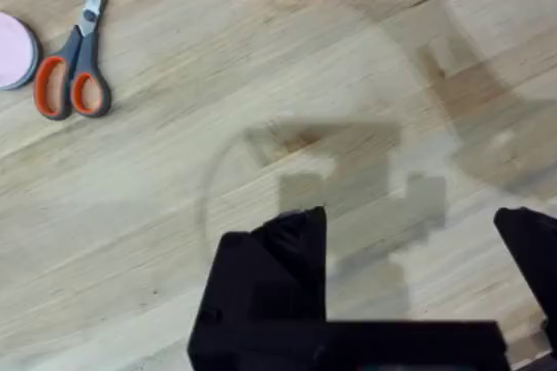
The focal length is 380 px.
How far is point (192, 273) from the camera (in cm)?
43.9
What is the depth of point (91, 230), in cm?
43.1
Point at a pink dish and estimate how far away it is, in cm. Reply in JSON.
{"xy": [14, 52], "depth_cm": 40.6}
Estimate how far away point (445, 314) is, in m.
0.46
